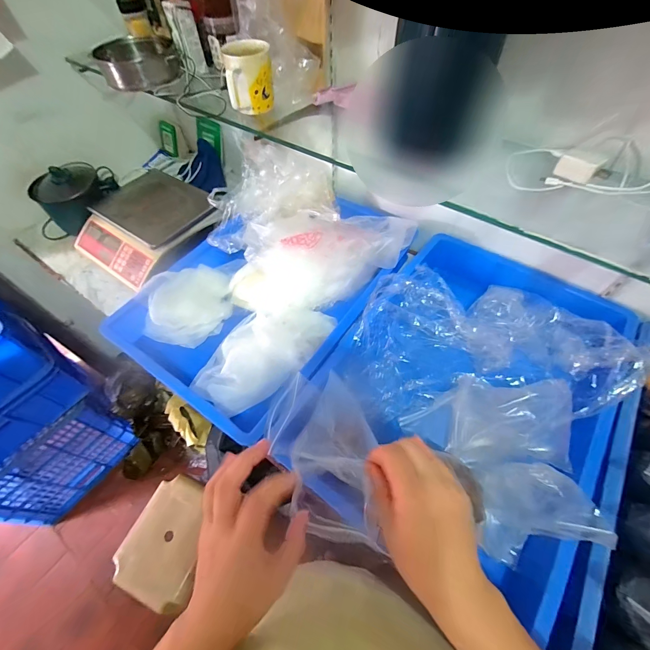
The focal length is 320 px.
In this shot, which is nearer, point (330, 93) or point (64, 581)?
point (330, 93)

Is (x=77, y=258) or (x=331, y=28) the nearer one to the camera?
(x=331, y=28)

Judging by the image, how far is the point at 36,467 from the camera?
947mm

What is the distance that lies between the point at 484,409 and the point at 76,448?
1.20 metres

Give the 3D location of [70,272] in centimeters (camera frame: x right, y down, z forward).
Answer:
(-66.3, -13.7, 83.6)

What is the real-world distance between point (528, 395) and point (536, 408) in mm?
23

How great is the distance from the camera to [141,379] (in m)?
1.26

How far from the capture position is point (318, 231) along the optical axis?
2.119 feet

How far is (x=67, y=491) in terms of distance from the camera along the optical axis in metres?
1.08

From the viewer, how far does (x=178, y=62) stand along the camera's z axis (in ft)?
2.31

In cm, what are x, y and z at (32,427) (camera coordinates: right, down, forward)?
(-81.8, 28.6, 89.7)

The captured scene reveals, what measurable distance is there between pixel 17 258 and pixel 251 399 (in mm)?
976

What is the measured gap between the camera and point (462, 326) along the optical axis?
0.63 meters

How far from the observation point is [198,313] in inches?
27.64

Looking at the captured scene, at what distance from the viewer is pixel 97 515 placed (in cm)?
111.7

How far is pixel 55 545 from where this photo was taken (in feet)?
3.48

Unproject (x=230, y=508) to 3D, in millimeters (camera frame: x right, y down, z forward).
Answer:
(-76, 147, 257)

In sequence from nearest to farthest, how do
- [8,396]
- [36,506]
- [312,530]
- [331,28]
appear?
[312,530] < [331,28] < [8,396] < [36,506]

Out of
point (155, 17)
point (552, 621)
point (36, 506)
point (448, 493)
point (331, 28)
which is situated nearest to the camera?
point (448, 493)

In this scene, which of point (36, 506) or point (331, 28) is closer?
point (331, 28)

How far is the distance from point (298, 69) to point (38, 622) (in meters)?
1.63

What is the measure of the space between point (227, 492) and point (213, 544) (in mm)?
40

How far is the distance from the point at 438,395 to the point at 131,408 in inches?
46.20
